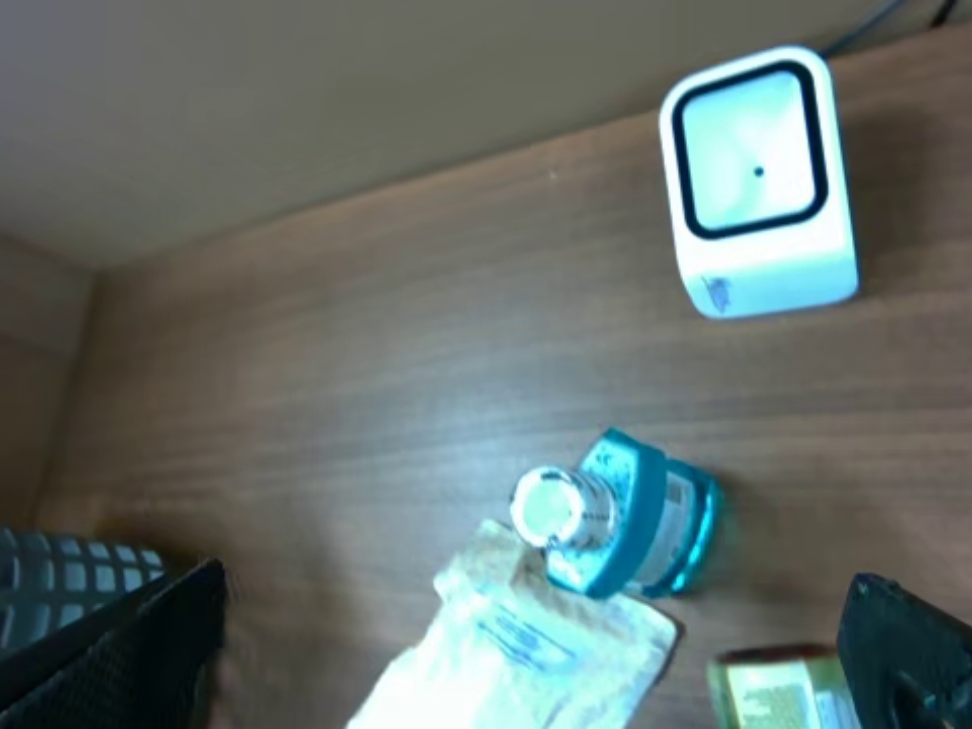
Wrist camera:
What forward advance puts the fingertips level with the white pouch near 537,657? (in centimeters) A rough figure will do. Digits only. 20
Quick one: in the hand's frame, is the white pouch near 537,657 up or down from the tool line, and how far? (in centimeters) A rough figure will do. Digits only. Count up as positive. -24
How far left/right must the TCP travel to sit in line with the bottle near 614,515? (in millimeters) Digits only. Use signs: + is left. -35
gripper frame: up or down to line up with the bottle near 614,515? down
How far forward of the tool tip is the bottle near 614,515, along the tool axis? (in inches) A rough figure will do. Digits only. 5
